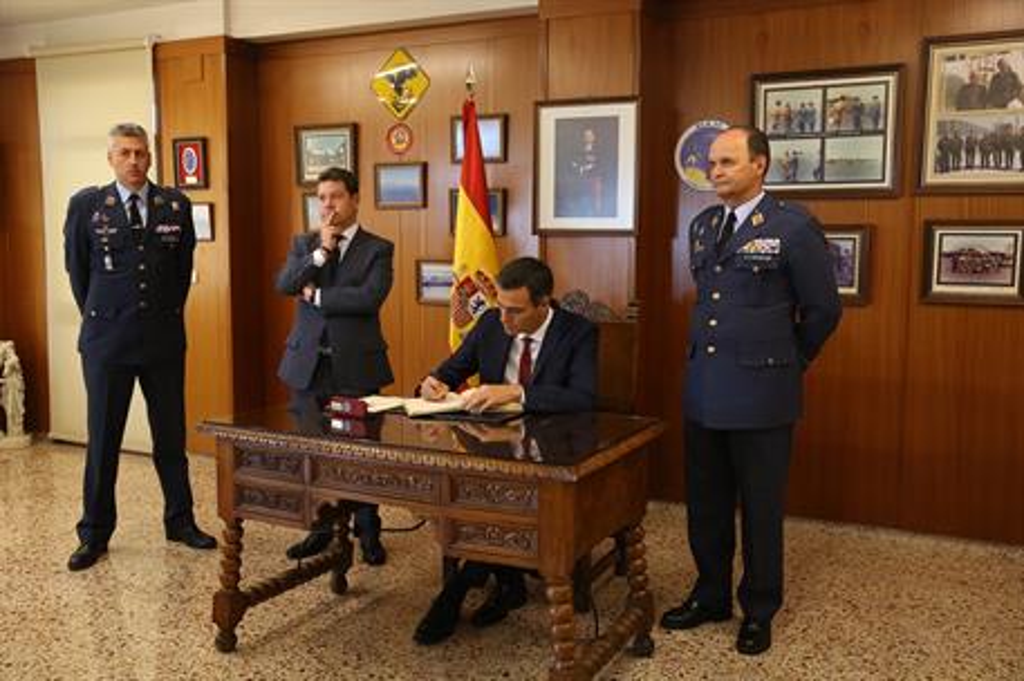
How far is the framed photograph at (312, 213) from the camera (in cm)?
491.4
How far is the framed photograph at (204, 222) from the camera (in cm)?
493.8
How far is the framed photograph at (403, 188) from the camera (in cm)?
465.6
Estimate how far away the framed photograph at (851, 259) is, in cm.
375.8
